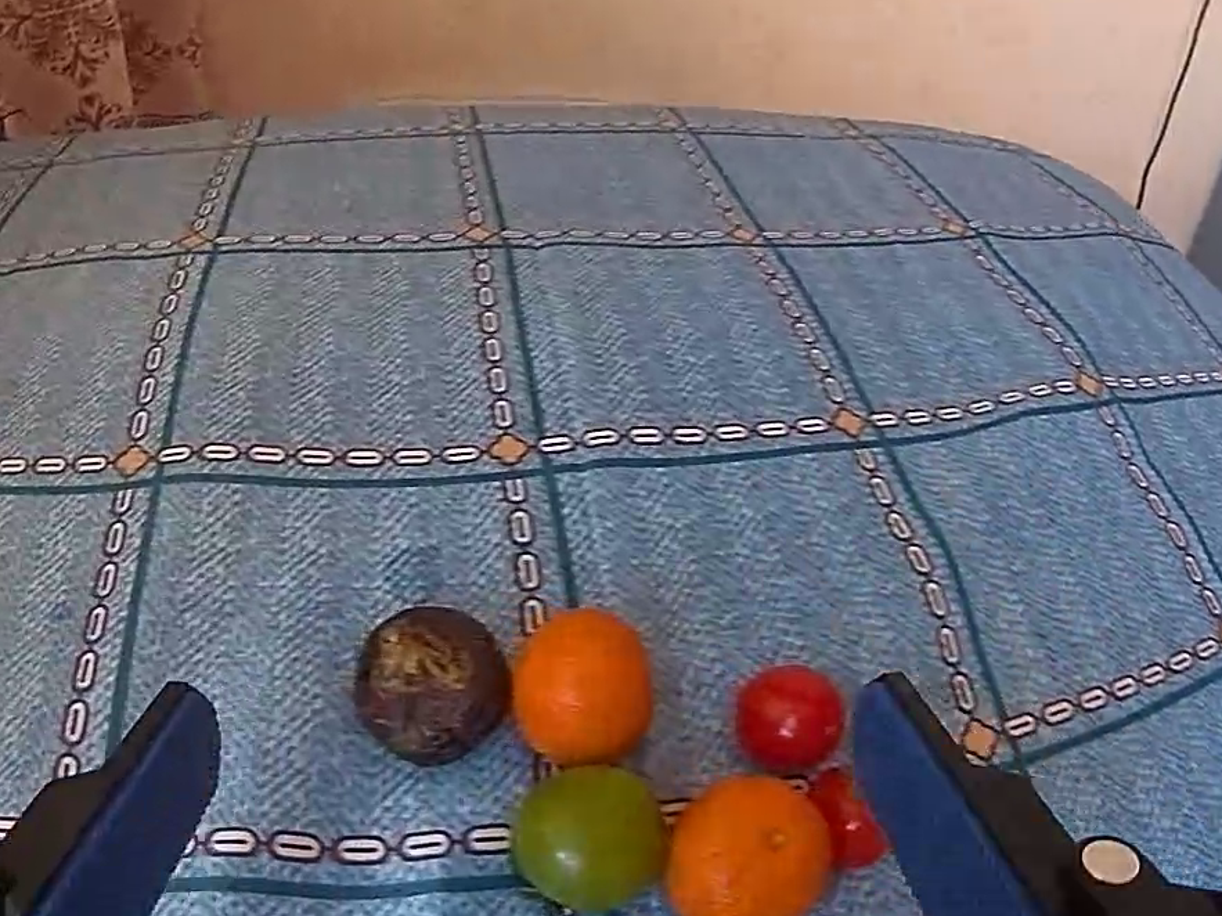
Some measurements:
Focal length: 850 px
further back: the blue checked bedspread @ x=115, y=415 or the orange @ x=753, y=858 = The blue checked bedspread.
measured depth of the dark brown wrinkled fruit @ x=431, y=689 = 20 cm.
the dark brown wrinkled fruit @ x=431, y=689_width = 4 cm.
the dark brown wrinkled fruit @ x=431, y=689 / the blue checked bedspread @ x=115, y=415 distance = 16 cm.
